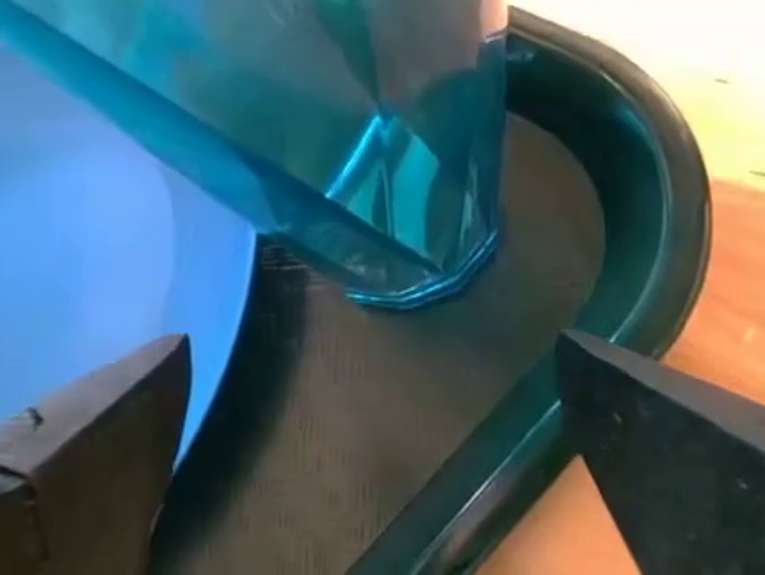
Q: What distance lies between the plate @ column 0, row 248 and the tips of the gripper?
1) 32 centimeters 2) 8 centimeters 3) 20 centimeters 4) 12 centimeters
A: 3) 20 centimeters
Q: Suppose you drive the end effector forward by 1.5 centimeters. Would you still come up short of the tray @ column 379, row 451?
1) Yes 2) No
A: 1) Yes
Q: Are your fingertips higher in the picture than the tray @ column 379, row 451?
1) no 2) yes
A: 2) yes
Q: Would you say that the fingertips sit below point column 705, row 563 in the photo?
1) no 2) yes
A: 1) no
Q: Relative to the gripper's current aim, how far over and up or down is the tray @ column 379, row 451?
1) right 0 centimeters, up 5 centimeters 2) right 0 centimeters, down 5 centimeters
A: 2) right 0 centimeters, down 5 centimeters
